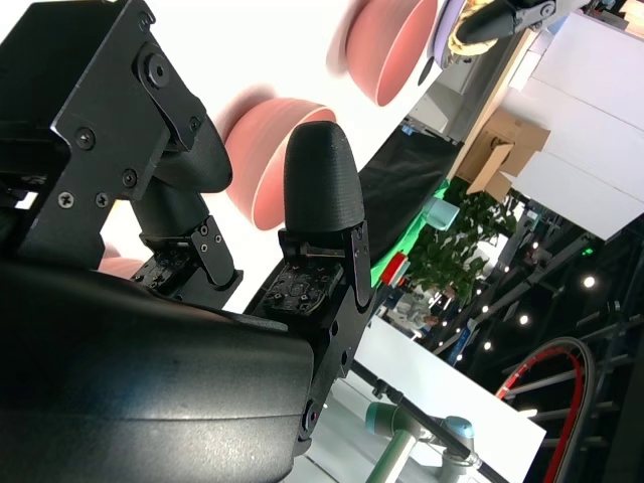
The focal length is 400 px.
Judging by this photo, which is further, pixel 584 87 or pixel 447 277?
pixel 447 277

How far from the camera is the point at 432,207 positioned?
118.0 centimetres

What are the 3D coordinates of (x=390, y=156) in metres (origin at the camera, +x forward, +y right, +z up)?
(1.191, 0.198, 0.263)

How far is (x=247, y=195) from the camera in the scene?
330 millimetres

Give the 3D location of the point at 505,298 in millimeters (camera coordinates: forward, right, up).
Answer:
(4602, 2104, -631)

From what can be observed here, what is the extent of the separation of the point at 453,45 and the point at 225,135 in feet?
1.589

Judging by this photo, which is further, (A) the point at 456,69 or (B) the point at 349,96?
(A) the point at 456,69

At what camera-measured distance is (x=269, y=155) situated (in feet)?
1.031

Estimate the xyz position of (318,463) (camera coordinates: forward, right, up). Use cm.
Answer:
(178.6, -2.9, -99.3)

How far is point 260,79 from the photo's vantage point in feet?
1.070

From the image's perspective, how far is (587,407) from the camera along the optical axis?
3400mm

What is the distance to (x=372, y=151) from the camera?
2.585ft

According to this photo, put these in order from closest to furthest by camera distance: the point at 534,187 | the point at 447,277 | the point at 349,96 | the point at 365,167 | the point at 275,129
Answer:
the point at 275,129 → the point at 349,96 → the point at 365,167 → the point at 534,187 → the point at 447,277

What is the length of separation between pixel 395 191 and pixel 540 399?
4.260 meters

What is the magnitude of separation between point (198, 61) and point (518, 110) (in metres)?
2.216

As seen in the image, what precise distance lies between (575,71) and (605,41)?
156mm

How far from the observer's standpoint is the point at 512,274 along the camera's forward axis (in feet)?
14.963

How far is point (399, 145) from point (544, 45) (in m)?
1.216

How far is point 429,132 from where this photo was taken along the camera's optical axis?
1.232 metres

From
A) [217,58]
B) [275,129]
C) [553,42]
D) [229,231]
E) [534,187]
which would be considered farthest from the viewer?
[534,187]

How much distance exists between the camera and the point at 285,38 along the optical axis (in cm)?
32.5

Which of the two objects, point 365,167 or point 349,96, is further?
point 365,167

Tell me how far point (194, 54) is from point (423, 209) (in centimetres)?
100.9
